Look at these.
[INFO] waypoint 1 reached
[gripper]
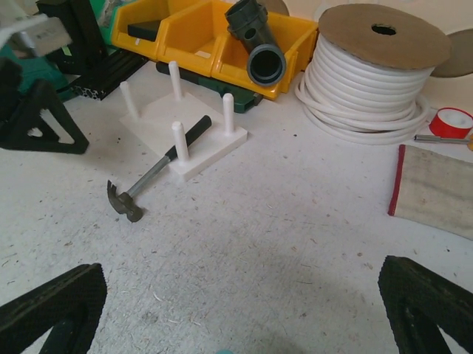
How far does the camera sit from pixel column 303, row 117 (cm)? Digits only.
45
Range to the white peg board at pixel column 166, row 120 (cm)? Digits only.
42
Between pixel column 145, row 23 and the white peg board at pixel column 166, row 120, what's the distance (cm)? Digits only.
27
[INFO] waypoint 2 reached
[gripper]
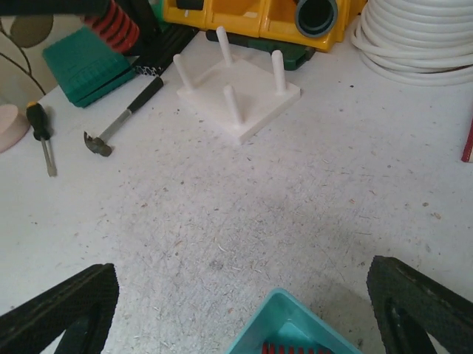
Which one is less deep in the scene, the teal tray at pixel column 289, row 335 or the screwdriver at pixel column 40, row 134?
teal tray
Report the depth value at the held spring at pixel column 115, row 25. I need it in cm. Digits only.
20
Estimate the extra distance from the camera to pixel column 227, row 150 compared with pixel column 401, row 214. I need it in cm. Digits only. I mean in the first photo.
7
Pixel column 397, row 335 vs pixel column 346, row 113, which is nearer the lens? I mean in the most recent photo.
pixel column 397, row 335
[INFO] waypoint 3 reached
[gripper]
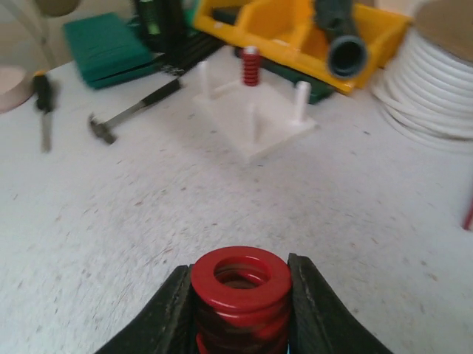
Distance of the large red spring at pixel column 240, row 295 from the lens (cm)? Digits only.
8
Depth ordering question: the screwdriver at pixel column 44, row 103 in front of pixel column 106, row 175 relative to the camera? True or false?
false
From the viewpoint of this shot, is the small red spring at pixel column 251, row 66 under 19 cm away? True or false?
false
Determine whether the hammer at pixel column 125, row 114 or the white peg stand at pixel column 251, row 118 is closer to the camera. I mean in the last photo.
white peg stand
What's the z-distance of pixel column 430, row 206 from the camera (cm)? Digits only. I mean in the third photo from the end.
32
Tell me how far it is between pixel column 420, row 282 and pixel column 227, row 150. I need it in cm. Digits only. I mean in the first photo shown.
33
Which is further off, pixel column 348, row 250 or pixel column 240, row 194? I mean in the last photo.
pixel column 240, row 194
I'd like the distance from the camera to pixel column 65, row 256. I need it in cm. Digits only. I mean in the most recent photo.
30
